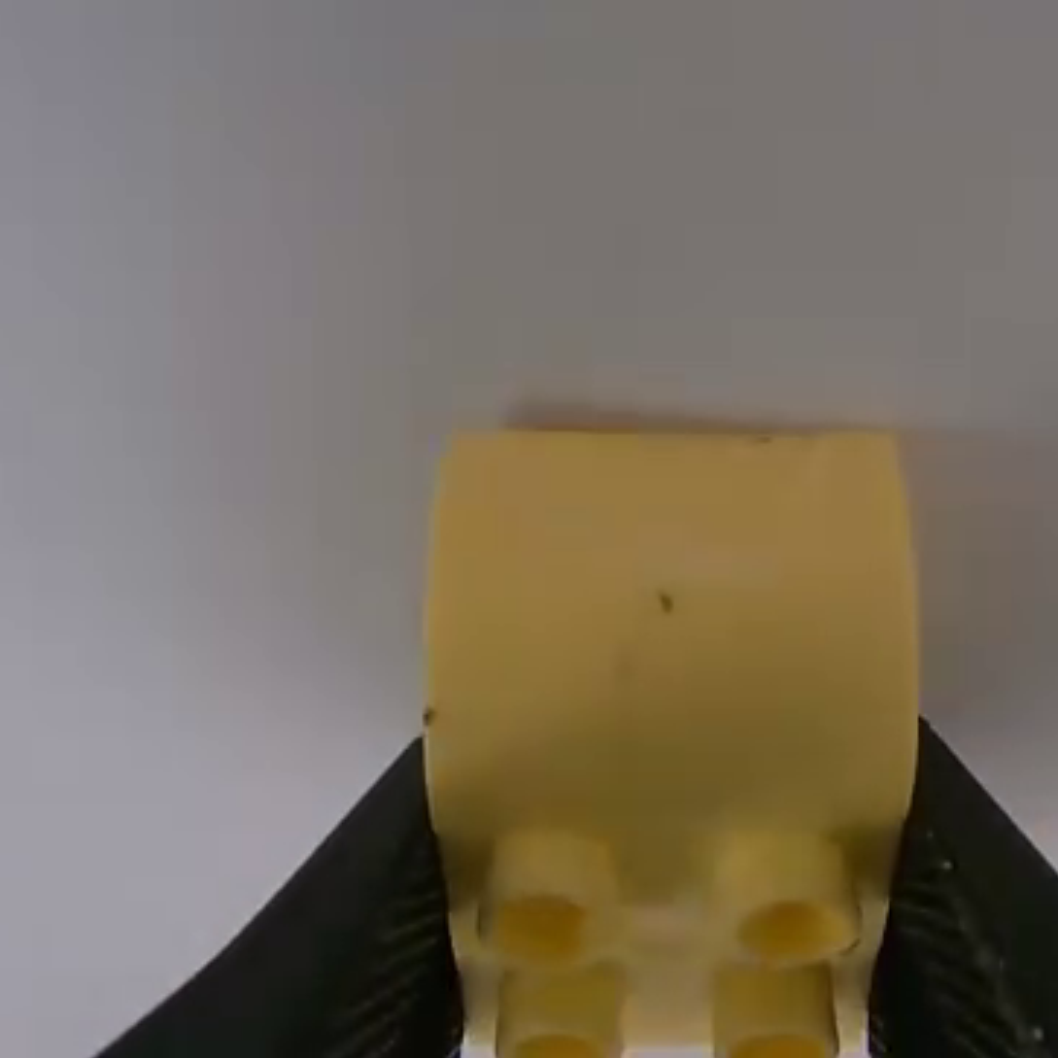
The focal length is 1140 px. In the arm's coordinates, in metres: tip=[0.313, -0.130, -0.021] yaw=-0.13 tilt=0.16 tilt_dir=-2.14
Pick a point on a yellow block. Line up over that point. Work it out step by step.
Yellow block: at (668, 642)
Where the gripper would land: (669, 788)
Offset right in the picture ≈ 0.001 m
Offset up in the picture ≈ 0.027 m
Picture right, in the arm's axes = (cos(yaw), sin(yaw)) = (cos(-0.13), sin(-0.13)) = (0.992, -0.130)
Picture up, in the arm's axes = (-sin(yaw), cos(yaw)) = (0.130, 0.992)
Move = offset right * picture right + offset up * picture up = 0.001 * (0.992, -0.130) + 0.027 * (0.130, 0.992) = (0.005, 0.027) m
Target = tip + move = (0.313, -0.130) + (0.005, 0.027) = (0.318, -0.103) m
Length of the move = sqrt(0.005^2 + 0.027^2) = 0.027 m
Lined up to begin with (within 0.02 m)? 0.027 >= 0.02, so no
